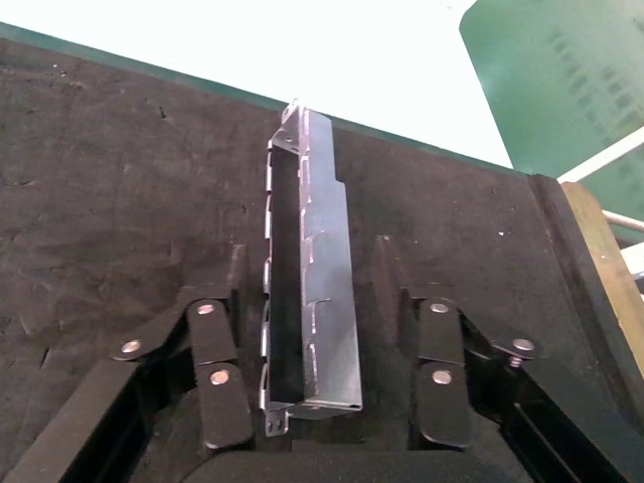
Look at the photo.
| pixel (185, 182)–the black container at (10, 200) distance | 6 centimeters. |
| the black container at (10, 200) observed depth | 14 centimeters. |
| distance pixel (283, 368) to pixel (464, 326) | 7 centimeters. |
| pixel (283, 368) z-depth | 16 centimeters. |
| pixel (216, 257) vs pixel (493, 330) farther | Pixel (216, 257). |
